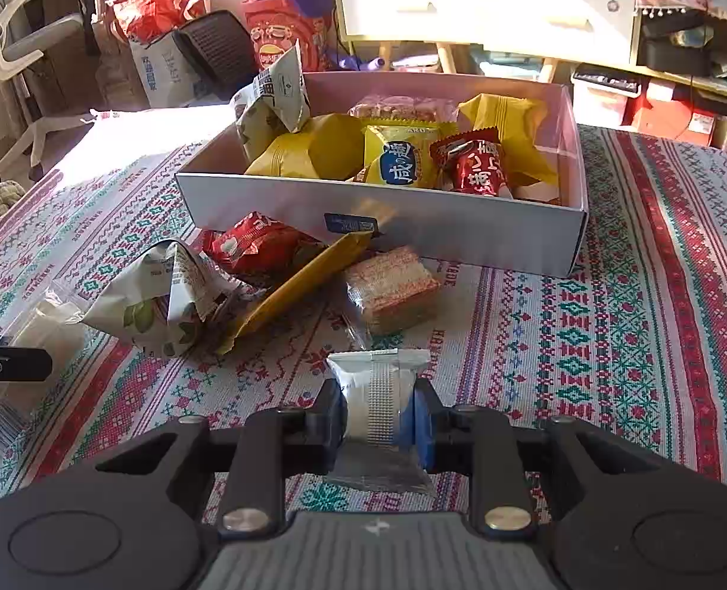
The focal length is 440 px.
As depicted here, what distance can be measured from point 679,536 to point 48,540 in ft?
0.29

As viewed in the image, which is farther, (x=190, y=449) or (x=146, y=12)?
(x=146, y=12)

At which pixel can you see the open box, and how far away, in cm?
(440, 234), 22.4 cm

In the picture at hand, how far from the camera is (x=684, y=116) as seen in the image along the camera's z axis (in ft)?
2.69

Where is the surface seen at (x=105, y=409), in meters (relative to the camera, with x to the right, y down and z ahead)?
(-0.133, 0.059, 0.196)

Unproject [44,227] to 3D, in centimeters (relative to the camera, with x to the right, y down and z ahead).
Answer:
(-30.0, -6.1, 33.4)

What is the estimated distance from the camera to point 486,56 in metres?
1.00

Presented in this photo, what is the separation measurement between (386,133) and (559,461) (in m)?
0.22

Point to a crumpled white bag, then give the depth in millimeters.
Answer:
[165,294], 194 millimeters

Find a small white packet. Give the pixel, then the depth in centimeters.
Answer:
(377, 395), 12.0 centimeters

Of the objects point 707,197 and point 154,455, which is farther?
point 707,197

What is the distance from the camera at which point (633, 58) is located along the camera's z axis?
0.79 m

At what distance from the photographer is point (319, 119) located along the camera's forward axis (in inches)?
11.26

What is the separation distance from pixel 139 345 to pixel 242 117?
163mm

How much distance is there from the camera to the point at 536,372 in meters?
0.18

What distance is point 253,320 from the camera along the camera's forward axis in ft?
0.64

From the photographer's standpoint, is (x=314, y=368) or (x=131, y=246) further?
(x=131, y=246)

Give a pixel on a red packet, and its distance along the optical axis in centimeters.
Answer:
(252, 246), 21.1 centimeters

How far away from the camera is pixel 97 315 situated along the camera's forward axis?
0.17 metres

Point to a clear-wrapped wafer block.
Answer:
(392,291)

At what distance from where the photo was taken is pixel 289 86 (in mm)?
273

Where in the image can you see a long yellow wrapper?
(300,288)

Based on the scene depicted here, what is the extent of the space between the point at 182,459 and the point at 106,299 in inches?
5.63
